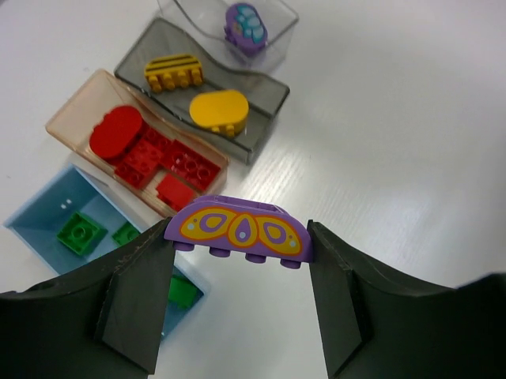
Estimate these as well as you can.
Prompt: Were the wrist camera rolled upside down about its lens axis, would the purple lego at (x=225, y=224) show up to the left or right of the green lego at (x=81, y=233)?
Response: Left.

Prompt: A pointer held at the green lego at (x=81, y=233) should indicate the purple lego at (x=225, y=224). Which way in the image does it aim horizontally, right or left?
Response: Right.

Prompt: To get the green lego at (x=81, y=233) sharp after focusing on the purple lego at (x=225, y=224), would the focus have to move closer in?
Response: No.

